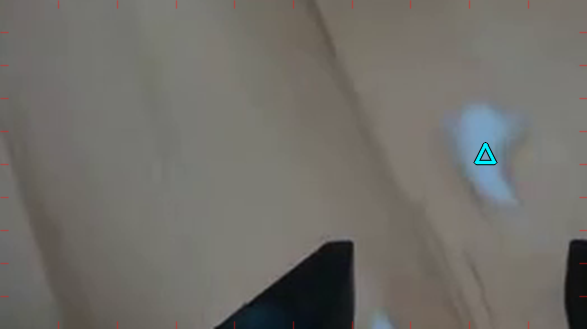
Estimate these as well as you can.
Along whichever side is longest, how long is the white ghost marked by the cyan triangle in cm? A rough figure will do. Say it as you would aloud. three centimetres
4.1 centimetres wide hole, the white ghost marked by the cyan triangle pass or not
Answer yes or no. yes
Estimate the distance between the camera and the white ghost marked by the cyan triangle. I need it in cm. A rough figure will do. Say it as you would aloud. twenty-two centimetres
